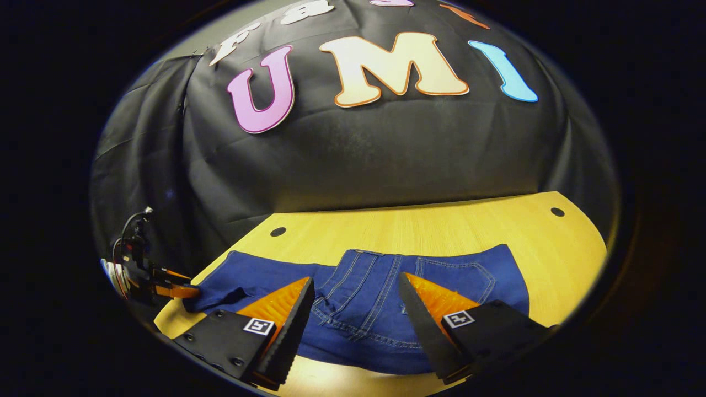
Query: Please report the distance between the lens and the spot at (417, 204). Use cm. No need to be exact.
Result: 51 centimetres
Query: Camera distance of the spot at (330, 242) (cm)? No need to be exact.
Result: 43 centimetres
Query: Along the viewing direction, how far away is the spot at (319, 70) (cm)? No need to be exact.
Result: 35 centimetres
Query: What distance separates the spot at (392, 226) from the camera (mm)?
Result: 447 millimetres
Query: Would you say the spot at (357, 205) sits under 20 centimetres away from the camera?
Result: no
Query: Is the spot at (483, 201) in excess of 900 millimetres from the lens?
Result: no
